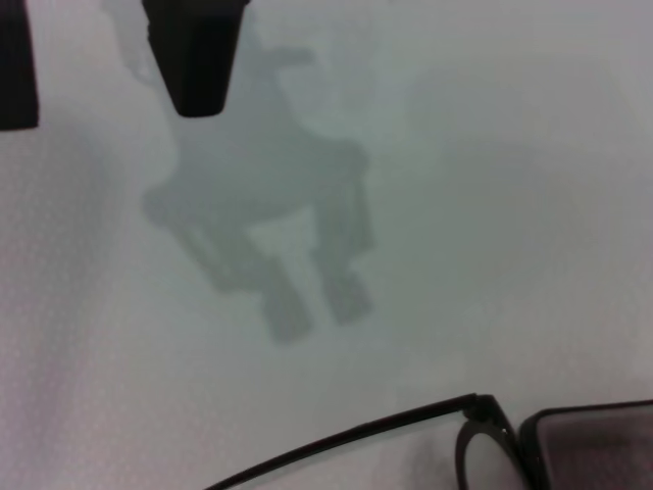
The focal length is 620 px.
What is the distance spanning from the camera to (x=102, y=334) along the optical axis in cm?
20.2

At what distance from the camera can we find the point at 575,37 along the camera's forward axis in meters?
0.304

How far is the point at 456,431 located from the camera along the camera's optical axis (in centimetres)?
21.2

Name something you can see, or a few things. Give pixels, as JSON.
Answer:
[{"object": "case", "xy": [598, 449]}, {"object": "glasses", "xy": [475, 407]}]

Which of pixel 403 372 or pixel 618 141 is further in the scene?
pixel 618 141

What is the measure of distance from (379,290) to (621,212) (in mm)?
116

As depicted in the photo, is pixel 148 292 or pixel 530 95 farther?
pixel 530 95

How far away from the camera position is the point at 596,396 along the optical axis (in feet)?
0.744

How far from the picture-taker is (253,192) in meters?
0.235

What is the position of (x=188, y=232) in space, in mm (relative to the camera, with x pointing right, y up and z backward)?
(-52, 5, -223)

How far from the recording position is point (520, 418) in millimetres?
218

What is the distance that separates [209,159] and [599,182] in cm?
16.6

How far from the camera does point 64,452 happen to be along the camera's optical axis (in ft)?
0.611

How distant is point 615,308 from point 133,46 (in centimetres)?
21.8

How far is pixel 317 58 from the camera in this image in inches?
10.53

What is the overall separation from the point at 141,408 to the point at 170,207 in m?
0.072

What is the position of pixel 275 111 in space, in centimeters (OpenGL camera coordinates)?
(-2.3, 5.5, -25.2)
